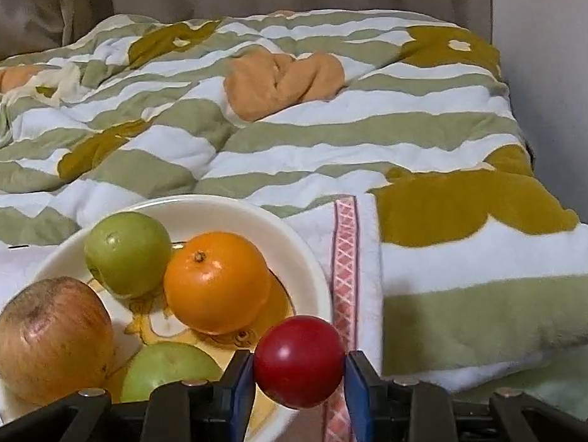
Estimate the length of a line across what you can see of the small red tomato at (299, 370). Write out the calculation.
True span: about 2.8 cm
Edges: (299, 315), (299, 408)
Span in the image = 408 - 315 = 93 px
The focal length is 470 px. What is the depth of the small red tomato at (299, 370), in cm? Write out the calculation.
Distance from the camera = focal length * true span / span in the image = 470 * 2.8 / 93 = 14.2 cm
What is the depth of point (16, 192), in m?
0.726
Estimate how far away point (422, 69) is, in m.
0.812
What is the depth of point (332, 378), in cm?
13.4
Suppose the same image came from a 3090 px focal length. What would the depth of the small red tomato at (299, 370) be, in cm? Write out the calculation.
Distance from the camera = focal length * true span / span in the image = 3090 * 2.8 / 93 = 93.0 cm
